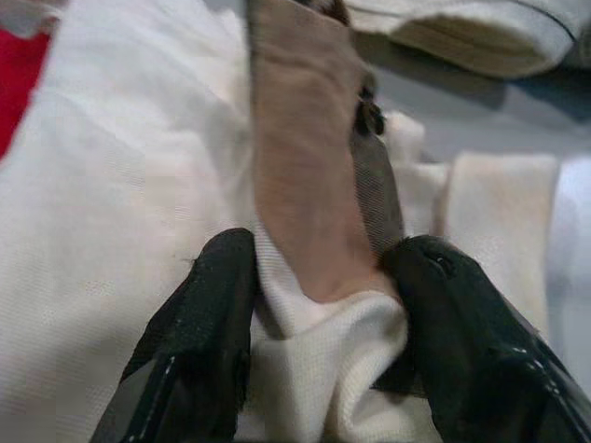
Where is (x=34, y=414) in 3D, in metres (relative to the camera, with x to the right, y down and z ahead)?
(-0.046, 0.034, 0.066)

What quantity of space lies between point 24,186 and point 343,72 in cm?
8.9

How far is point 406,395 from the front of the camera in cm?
8.1

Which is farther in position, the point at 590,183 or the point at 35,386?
the point at 590,183

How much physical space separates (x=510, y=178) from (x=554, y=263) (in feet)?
0.103

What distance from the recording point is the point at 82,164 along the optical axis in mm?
107

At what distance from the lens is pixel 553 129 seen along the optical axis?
166 mm

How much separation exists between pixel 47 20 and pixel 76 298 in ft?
0.665

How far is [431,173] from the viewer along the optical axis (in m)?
0.133

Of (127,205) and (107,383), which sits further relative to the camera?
(127,205)

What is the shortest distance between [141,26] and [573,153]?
207mm

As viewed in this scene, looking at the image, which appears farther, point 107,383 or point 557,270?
point 557,270

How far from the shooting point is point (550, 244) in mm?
128

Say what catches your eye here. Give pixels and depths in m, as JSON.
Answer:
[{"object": "brown collar", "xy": [303, 165], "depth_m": 0.094}]

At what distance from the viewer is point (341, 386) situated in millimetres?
75

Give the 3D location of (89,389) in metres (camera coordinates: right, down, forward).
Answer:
(-0.039, 0.032, 0.071)

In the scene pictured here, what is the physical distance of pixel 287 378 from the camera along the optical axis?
0.074 m

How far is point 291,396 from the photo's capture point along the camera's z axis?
0.072 metres
